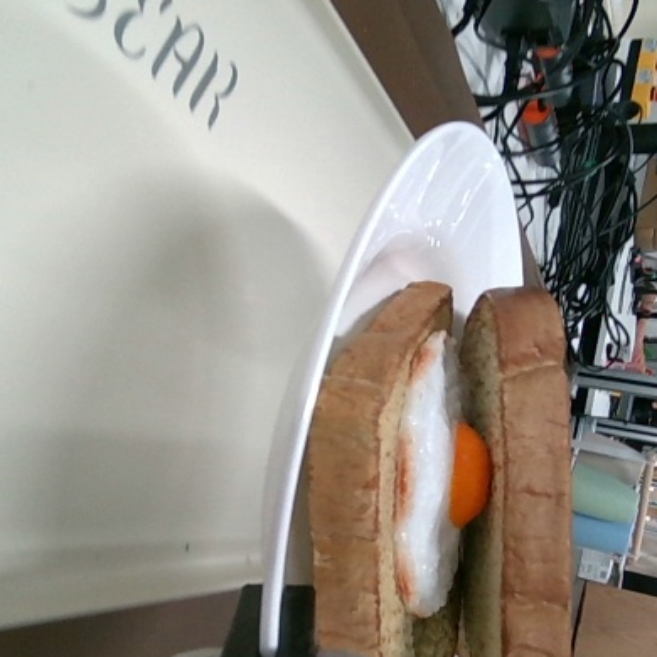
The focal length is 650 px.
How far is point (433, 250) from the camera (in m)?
0.23
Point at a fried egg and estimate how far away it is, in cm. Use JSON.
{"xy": [445, 484], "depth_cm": 19.2}
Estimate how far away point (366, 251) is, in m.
0.19
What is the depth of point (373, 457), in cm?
14.8
